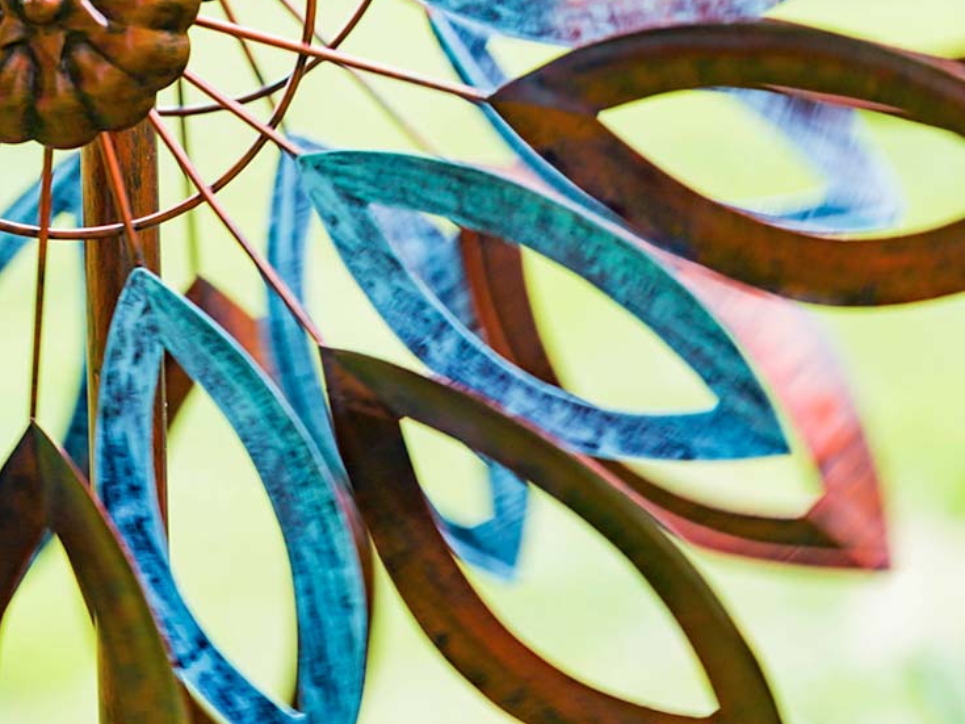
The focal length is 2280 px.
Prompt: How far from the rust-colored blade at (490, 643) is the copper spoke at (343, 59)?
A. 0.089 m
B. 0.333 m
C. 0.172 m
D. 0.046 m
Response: C.

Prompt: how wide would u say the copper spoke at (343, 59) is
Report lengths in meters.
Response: 0.004 m.

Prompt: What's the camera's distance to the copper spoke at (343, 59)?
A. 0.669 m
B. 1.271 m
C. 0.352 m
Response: A.

